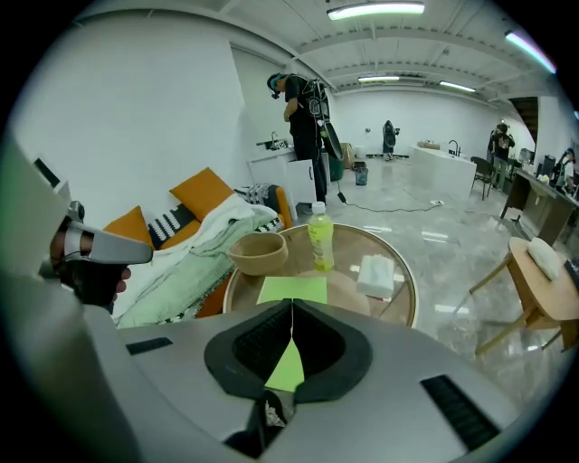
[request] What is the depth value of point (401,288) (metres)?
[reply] Close to 0.305m.
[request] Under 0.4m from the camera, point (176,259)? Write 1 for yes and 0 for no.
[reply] 0
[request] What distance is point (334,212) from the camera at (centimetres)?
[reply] I'd say 160.0cm.
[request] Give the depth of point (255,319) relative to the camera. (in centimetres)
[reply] The depth is 6.6cm.
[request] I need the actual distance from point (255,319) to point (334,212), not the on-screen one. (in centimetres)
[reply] Approximately 165.7cm.
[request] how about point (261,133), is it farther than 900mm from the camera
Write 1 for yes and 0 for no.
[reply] 1
